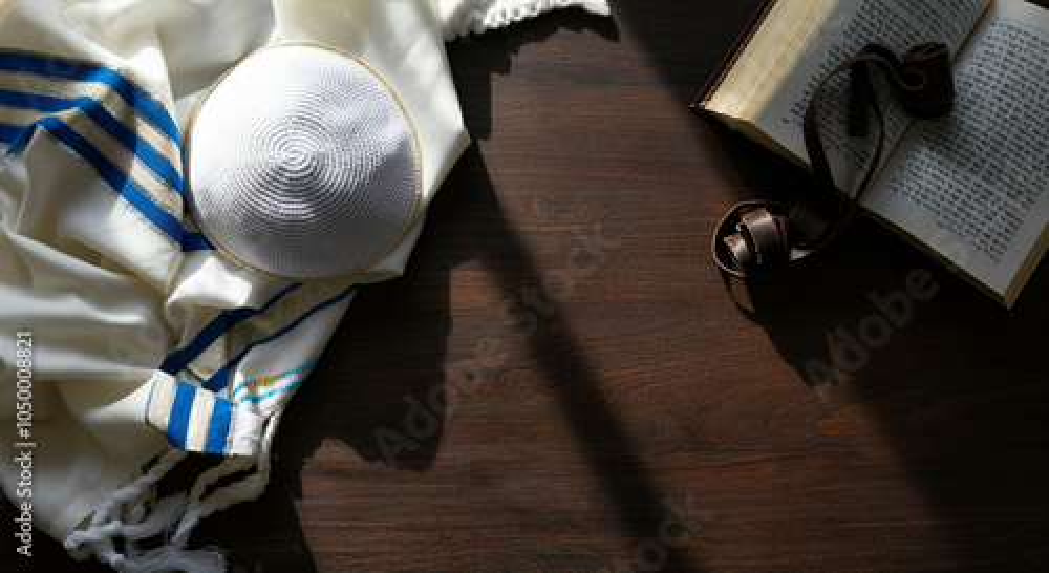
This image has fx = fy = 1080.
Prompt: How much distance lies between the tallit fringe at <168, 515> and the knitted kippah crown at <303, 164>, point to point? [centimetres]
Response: 27 centimetres

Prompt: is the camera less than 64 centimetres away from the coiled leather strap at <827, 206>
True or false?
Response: false

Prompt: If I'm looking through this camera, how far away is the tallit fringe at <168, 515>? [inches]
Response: 30 inches

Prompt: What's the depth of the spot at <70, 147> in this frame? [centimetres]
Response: 73 centimetres

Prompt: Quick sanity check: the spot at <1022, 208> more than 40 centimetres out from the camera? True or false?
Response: true

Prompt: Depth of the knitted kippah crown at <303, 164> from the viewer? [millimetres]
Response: 728 millimetres

